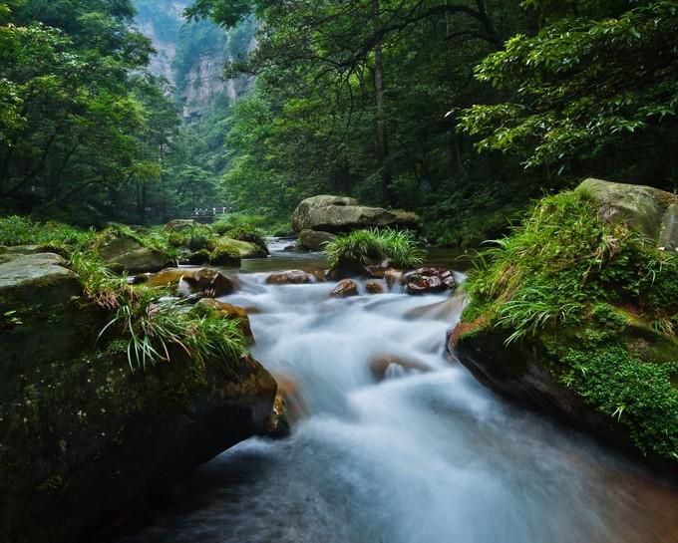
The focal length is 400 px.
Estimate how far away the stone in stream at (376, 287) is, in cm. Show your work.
Opposite edges: (365, 287), (383, 287)
True size ≈ 33.9 cm
Size in pixels = 383 - 365 = 18 px
Depth = focal length * true size / size in pixels = 400 * 33.9 / 18 = 753.3 cm
